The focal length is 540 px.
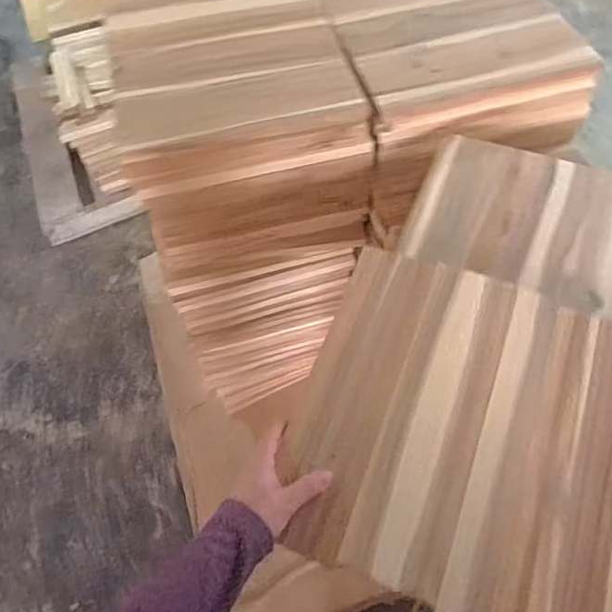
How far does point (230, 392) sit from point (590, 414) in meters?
0.946

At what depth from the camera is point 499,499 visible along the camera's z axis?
0.519 meters

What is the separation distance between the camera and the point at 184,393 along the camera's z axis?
1.350 metres

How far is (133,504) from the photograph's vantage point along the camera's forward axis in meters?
1.389

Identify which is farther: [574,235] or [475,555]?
[574,235]

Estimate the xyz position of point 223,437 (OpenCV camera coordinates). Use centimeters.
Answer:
(-21.0, 32.9, 135.8)

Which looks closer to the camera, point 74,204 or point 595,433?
point 595,433

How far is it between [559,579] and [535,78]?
0.654 m

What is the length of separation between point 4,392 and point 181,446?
0.628 meters

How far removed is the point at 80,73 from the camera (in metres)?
1.807

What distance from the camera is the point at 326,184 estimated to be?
868mm

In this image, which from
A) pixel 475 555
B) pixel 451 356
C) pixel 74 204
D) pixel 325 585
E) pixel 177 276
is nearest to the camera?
pixel 475 555

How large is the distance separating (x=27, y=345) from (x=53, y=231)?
1.373 feet

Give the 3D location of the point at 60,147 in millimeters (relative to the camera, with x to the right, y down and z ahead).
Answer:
(-844, -548, 1788)

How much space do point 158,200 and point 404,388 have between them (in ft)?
1.563

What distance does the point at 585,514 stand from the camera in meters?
0.512

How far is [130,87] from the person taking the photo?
0.813m

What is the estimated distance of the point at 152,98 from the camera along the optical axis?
0.750 m

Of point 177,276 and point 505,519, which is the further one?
point 177,276

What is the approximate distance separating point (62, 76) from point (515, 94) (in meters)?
1.531

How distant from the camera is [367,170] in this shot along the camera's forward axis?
2.759 ft

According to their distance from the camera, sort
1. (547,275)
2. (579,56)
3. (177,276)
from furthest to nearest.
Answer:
(177,276)
(579,56)
(547,275)

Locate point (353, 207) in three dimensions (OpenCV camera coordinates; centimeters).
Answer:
(7.9, -16.7, 90.3)
